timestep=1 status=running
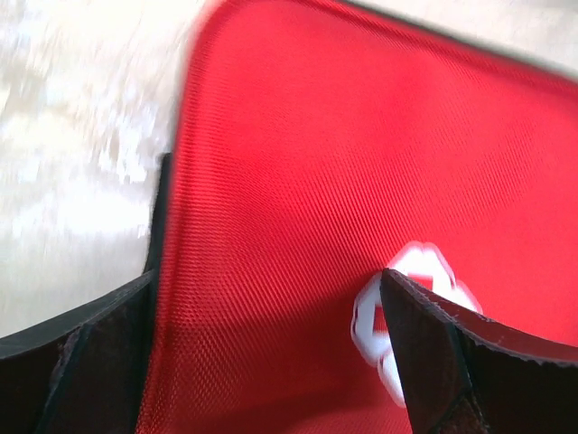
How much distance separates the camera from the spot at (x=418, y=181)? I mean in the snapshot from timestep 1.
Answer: ~165 millimeters.
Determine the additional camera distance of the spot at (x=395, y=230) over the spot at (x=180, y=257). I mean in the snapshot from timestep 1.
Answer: ~22 millimeters.
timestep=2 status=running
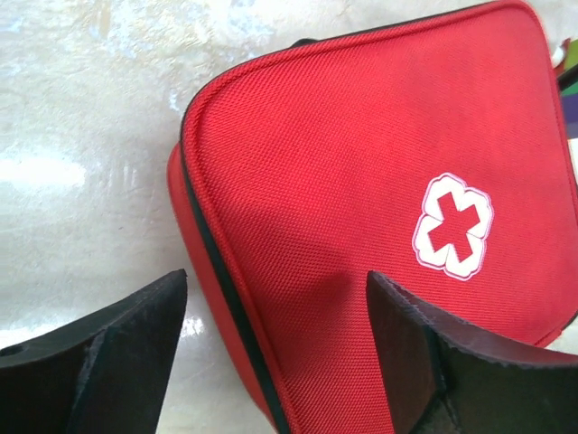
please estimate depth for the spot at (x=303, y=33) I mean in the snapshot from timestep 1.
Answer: ~171 millimeters.
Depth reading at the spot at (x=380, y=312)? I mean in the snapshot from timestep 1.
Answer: ~152 millimeters.
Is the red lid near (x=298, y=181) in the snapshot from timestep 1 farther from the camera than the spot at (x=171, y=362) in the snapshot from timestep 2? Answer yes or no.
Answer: Yes.
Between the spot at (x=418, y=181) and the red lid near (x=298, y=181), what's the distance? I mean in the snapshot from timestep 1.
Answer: ~58 millimeters.
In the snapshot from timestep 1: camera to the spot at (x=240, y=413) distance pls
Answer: ~137 millimeters.
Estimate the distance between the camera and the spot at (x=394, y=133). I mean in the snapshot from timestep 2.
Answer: ~175 millimeters.
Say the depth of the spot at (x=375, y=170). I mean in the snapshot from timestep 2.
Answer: ~169 millimeters.
